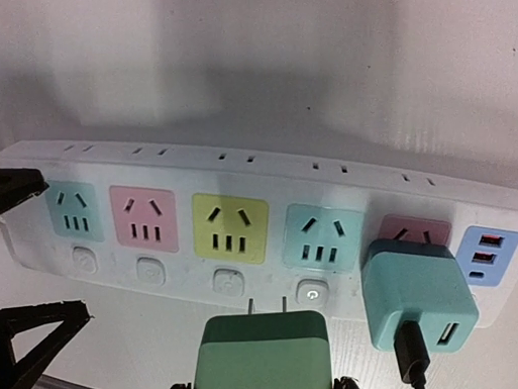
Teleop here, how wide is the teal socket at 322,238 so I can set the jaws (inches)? approx. 1.4 inches
